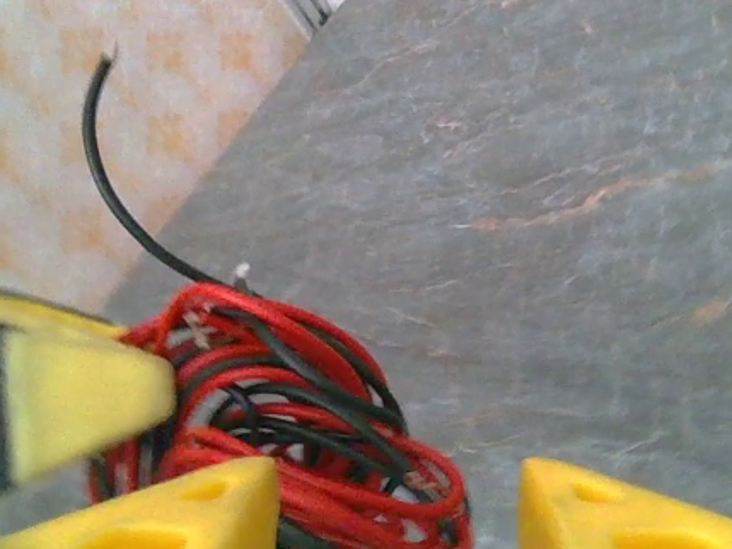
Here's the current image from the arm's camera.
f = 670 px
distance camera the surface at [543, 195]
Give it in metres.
0.452
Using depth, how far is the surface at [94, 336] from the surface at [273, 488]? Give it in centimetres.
10.7
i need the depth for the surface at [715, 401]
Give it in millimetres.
316
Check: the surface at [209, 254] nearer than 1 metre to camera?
Yep.
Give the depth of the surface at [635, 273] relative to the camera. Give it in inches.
14.9
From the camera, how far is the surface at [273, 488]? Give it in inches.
3.6
